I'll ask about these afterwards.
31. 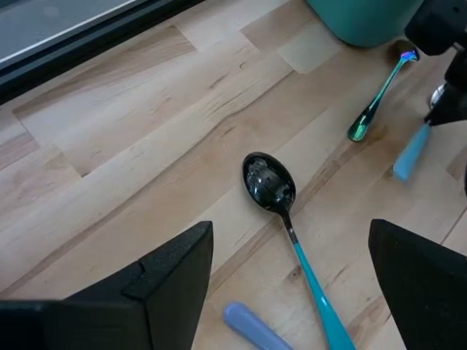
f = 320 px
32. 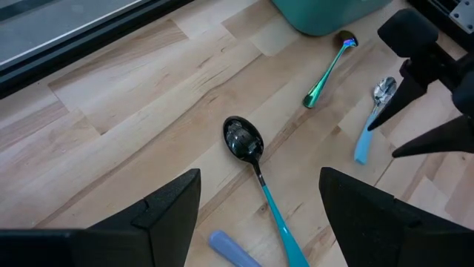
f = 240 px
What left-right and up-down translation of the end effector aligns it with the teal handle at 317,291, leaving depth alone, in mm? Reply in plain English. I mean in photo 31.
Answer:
In the wrist camera view, aligning the jaws with the teal handle at 317,291 takes a move of 34mm to the right and 122mm down.
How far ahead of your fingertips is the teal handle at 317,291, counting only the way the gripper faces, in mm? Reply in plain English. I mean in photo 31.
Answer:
Counting only the direction the gripper points, the teal handle at 317,291 is ahead of the jaw tips by 117mm.
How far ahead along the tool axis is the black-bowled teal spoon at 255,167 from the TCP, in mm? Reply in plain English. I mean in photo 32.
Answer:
Looking down the gripper's axis, the fingertips are behind the black-bowled teal spoon at 255,167 by 147mm.
